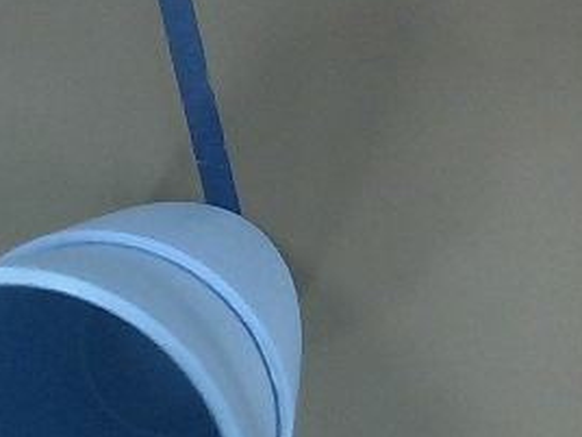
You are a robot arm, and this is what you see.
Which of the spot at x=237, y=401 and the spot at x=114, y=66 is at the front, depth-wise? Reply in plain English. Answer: Looks like the spot at x=237, y=401.
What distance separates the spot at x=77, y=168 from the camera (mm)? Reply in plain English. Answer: The depth is 312 millimetres.
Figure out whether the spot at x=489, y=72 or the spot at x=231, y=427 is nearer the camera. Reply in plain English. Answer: The spot at x=231, y=427, it seems.
